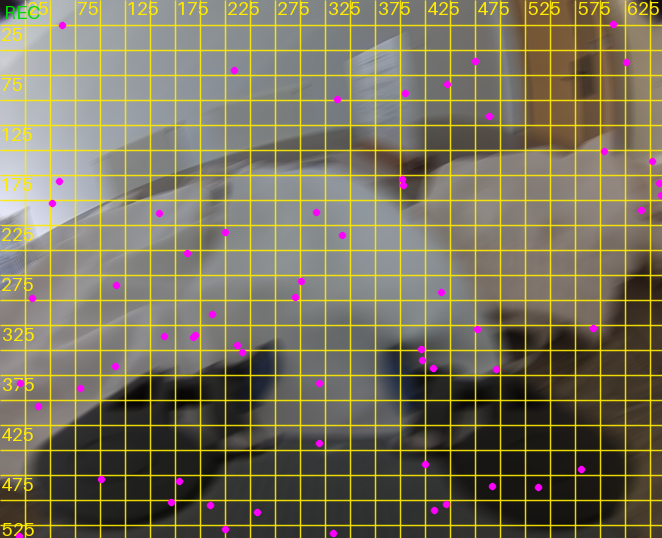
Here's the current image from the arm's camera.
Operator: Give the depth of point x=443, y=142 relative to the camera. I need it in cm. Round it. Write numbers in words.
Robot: sixty-one centimetres
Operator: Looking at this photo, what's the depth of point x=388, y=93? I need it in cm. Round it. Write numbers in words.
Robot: forty-five centimetres
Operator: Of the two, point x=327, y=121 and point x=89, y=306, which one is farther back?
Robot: point x=327, y=121
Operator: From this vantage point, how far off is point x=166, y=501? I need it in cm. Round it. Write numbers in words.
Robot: four centimetres
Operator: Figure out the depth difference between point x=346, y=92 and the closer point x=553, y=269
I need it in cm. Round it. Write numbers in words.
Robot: one hundred ninety-seven centimetres
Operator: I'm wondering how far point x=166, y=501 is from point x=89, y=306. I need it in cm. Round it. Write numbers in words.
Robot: twenty-four centimetres
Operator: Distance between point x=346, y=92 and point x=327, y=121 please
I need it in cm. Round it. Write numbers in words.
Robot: twenty-nine centimetres
